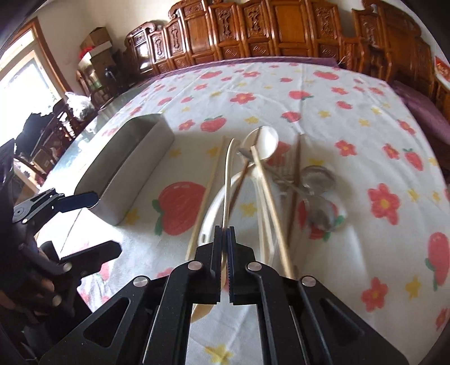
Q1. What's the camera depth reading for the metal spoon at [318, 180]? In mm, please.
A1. Looks like 184 mm.

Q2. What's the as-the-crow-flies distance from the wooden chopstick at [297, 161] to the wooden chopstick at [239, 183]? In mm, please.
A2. Around 86 mm.

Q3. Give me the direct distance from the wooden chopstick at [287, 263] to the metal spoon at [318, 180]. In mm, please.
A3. The distance is about 108 mm.

